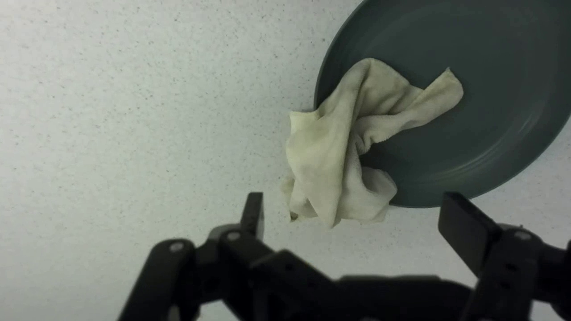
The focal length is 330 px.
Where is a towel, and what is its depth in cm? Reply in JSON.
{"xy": [328, 156], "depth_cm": 29.0}
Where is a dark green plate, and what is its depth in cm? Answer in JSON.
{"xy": [499, 80], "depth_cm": 32.9}
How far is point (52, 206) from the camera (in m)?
0.416
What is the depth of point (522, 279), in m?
0.086
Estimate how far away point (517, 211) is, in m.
0.420
